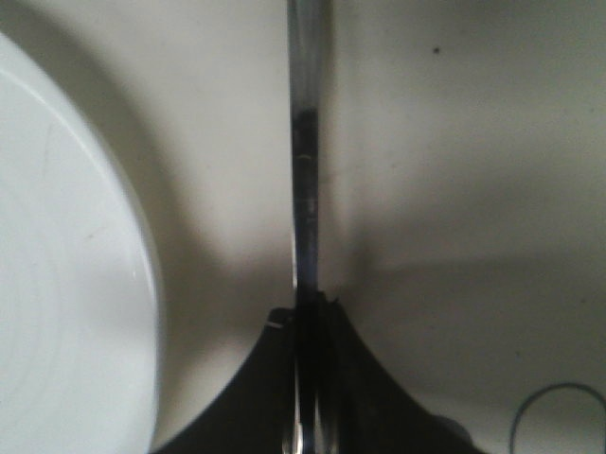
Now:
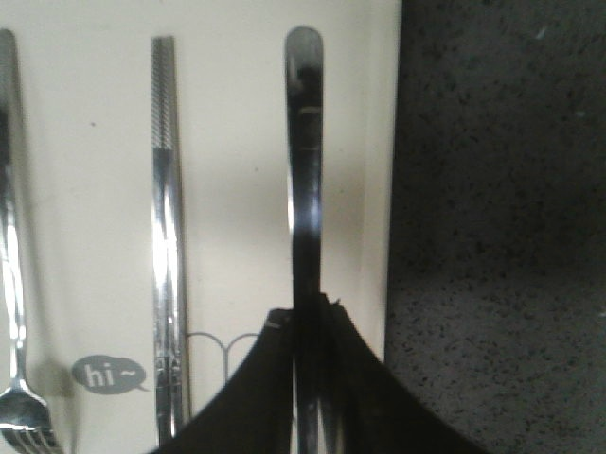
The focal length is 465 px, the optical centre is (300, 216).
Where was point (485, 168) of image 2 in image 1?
out of view
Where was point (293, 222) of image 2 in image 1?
moved
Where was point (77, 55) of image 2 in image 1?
out of view
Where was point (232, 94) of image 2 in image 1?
out of view
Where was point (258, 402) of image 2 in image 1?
on the gripper
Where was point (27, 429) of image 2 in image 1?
out of view
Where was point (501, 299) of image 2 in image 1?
out of view
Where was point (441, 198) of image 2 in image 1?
out of view
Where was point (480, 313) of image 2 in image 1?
out of view
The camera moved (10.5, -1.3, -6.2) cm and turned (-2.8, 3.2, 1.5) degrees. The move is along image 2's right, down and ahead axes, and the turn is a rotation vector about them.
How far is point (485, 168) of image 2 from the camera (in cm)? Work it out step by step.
Same point in image 1: out of view, so can't triangulate
Estimated depth ~ 16.9 cm
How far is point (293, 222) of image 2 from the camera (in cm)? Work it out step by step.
Same point in image 1: it moved, so can't triangulate
Estimated depth ~ 10.0 cm
